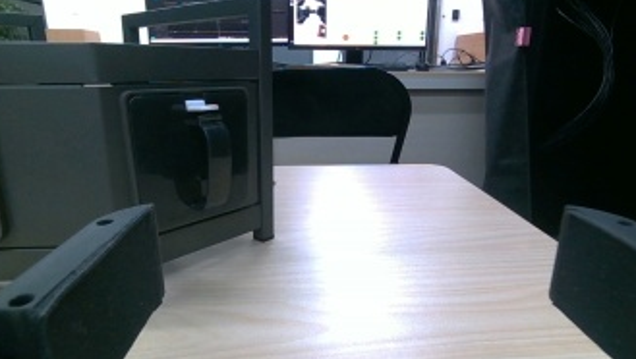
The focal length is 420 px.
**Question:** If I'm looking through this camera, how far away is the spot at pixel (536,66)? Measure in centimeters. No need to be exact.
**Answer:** From the look of it, the spot at pixel (536,66) is 85cm from the camera.

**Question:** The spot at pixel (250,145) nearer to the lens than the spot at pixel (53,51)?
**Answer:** no

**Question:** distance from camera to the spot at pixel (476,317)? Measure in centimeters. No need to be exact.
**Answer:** The estimated depth of the spot at pixel (476,317) from the camera is 13cm.

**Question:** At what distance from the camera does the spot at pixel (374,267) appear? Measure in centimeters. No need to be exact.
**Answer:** From the lens, the spot at pixel (374,267) is about 16cm away.

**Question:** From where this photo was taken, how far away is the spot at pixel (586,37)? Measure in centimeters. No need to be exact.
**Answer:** The camera depth at the spot at pixel (586,37) is 126cm.

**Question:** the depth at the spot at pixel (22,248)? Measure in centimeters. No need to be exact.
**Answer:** Measured from the camera, the spot at pixel (22,248) is 13cm away.

